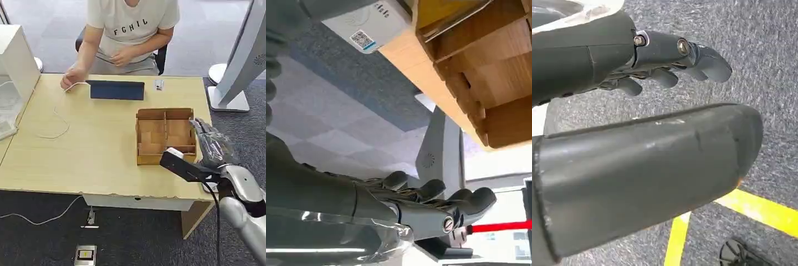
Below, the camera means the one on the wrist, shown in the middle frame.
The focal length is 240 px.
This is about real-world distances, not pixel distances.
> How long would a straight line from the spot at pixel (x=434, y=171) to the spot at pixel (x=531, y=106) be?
109.2 cm.
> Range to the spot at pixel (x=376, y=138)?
237.3 cm.
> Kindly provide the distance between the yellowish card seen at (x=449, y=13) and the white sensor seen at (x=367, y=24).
10.3 cm.
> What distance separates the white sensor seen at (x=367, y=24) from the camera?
28.1 cm.
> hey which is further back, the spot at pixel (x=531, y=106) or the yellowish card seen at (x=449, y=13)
The spot at pixel (x=531, y=106).
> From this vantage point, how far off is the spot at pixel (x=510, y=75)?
27.8 cm.
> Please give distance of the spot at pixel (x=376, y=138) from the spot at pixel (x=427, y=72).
201.0 cm.
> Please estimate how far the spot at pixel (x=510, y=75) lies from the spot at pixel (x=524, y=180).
314.8 cm.
